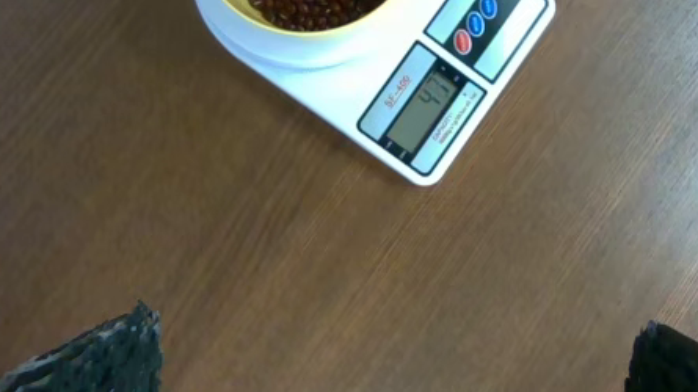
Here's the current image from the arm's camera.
1. The spot at (16, 110) — depth in centimeters? Tell me briefly.
Estimated at 36 centimeters.
2. Say whether the spot at (317, 149) is located less than 20 centimeters from the camera that shot this. Return a boolean.
False
3. I need to know: is the spot at (567, 212) over 10 centimeters from the camera? Return a boolean.
True
4. In this picture, how far from the camera is the spot at (330, 190) in centimeters? Tell me briefly.
Estimated at 34 centimeters.
5. Where along the depth axis is the spot at (85, 21), counting from the camera in centimeters? Answer in a sentence.
Its depth is about 36 centimeters.
